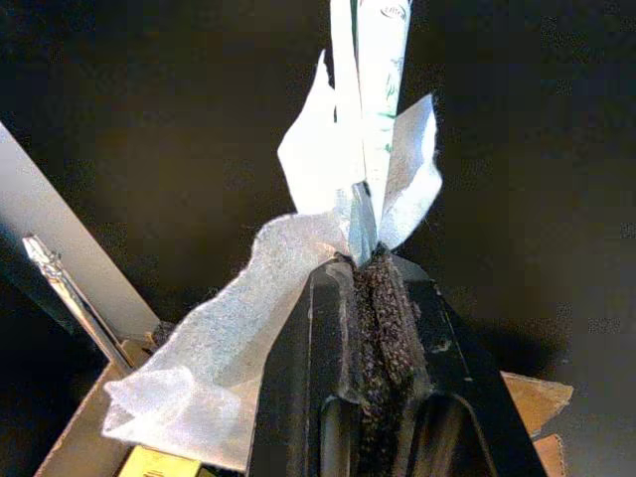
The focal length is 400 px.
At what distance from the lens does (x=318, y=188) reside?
10.3 cm

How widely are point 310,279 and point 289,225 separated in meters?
0.018

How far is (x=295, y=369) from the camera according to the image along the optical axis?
2.55 inches

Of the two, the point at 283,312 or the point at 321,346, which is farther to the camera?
the point at 283,312

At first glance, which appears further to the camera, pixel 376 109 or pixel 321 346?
pixel 376 109

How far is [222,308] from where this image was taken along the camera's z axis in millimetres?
96

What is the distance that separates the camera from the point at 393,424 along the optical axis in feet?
0.210

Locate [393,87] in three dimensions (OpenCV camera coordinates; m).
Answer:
(0.016, -0.032, 0.088)

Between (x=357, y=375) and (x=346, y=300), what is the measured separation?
0.017 metres

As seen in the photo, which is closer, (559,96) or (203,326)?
(203,326)

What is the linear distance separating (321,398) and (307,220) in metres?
0.047

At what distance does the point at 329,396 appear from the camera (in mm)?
60

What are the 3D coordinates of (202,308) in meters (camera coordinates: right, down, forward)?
(-0.028, 0.018, 0.097)

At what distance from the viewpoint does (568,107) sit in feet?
0.529

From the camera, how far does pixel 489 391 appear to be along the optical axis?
0.199ft

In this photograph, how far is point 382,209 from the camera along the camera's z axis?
0.094 meters

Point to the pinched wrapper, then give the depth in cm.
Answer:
[363, 190], 9.3 cm

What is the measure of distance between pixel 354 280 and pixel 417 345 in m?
0.027
